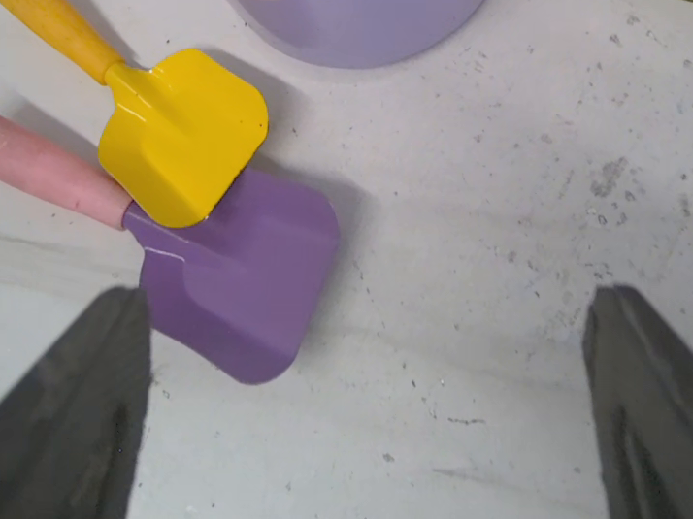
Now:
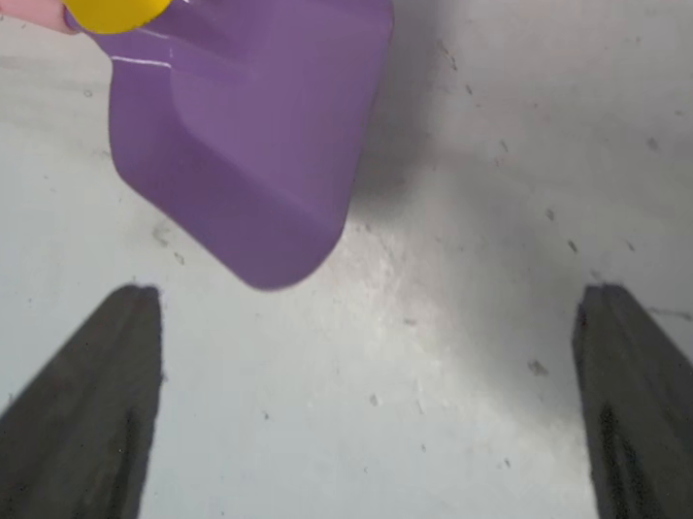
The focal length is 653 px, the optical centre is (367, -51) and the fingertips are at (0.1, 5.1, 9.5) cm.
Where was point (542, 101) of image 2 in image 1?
[405, 300]
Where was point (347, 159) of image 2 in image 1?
[302, 318]
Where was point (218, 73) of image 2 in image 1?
[217, 264]
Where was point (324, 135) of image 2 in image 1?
[286, 305]
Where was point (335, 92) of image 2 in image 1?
[295, 281]
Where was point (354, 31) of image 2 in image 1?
[316, 244]
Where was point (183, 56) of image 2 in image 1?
[193, 253]
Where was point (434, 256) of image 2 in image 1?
[336, 389]
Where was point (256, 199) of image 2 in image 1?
[238, 338]
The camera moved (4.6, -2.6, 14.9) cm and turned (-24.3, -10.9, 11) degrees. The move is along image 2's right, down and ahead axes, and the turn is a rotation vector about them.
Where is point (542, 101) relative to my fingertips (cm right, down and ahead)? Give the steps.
Match in image 1: (405, 300)
Lens distortion: small, but non-square pixels can throw off triangulation
Estimated depth ≈ 13.9 cm
Right of the camera ≈ 3.7 cm
Down from the camera ≈ 3.0 cm
From the fingertips = (right, down, depth) - fingertips = (3.7, 3.0, 13.9) - (0.1, 5.1, 9.5) = (3.6, -2.1, 4.4) cm
Between the fingers? no
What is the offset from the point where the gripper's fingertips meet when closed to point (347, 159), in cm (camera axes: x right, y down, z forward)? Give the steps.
Match in image 1: (302, 318)
Lens distortion: small, but non-square pixels can throw off triangulation
Estimated depth ≈ 14.1 cm
Right of the camera ≈ -0.4 cm
Down from the camera ≈ 4.2 cm
From the fingertips = (right, down, depth) - fingertips = (-0.4, 4.2, 14.1) - (0.1, 5.1, 9.5) = (-0.5, -0.9, 4.6) cm
Between the fingers? no
